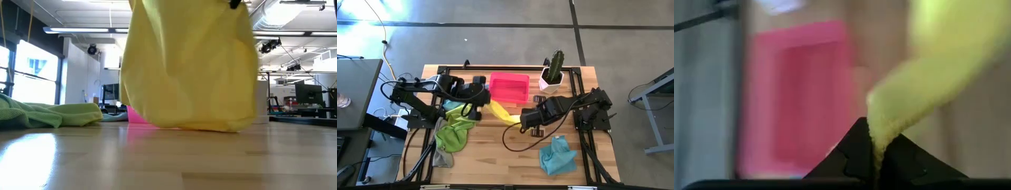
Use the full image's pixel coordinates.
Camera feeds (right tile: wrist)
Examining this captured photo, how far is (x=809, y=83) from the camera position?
1.567ft

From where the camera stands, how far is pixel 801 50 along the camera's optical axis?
49.8 centimetres

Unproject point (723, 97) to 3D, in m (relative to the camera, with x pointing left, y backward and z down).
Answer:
(0.788, -1.643, 0.012)

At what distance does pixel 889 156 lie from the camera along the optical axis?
2.90 inches

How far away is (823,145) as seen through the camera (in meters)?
0.44

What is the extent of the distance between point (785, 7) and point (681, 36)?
71.00 inches

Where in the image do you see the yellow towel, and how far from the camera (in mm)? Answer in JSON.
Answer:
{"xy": [879, 130], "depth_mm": 88}

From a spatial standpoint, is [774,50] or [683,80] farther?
[683,80]

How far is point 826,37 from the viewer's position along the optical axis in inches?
18.88

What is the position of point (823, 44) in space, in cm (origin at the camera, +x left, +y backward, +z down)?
(3.7, -48.2, -10.1)

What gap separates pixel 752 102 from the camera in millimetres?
502

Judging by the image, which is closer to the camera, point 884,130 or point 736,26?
point 884,130

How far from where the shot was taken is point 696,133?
5.479 feet

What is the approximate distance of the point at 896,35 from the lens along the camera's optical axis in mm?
429

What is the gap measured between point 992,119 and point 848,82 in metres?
0.24

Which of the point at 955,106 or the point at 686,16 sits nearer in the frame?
the point at 955,106

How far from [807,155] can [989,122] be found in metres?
0.31

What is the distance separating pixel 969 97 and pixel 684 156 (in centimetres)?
186.0
